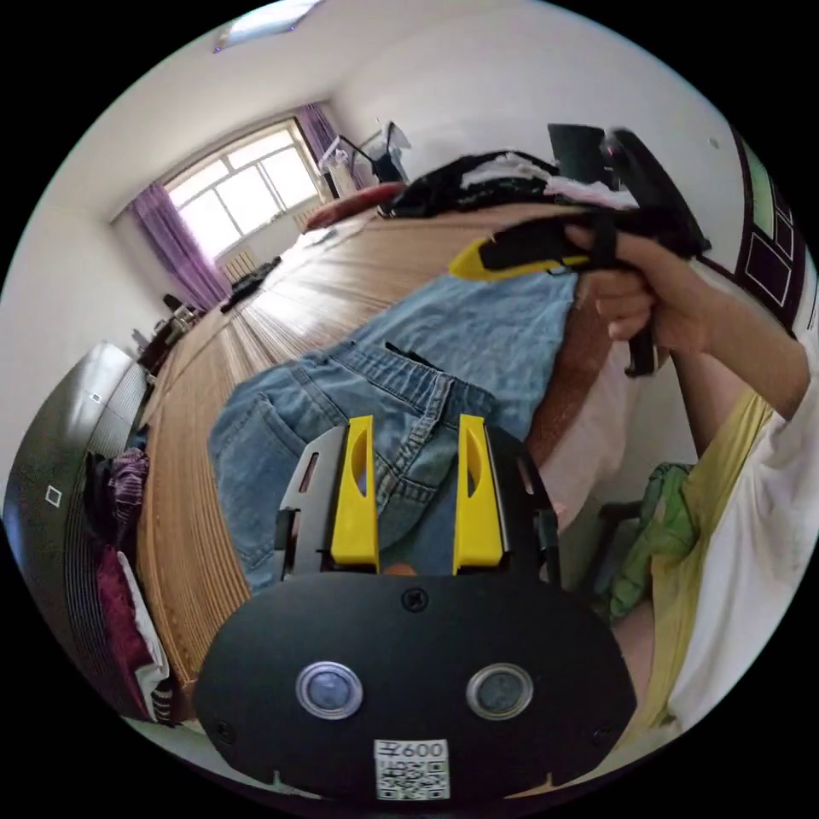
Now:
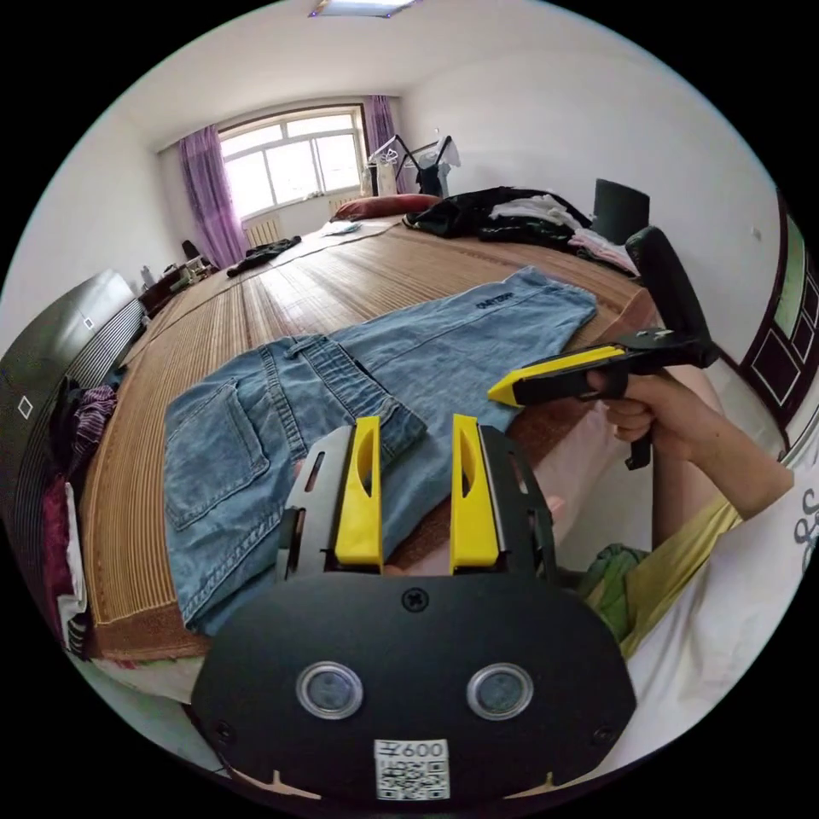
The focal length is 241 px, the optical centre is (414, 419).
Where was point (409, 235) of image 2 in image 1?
[389, 225]
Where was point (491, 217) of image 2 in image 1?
[463, 187]
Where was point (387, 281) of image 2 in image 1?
[389, 271]
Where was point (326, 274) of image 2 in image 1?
[324, 281]
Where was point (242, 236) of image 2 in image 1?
[219, 275]
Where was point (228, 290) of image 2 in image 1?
[228, 324]
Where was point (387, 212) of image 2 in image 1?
[357, 209]
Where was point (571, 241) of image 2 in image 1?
[545, 191]
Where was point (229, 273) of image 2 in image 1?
[223, 309]
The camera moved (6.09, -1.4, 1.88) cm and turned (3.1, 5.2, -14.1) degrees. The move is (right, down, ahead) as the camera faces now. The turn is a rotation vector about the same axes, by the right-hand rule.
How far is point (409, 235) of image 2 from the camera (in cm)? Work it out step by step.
Match in image 1: (389, 225)
Lens distortion: too large to triangulate
Estimated depth ≈ 133.4 cm
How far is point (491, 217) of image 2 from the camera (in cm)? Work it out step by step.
Match in image 1: (463, 187)
Lens distortion: too large to triangulate
Estimated depth ≈ 115.9 cm
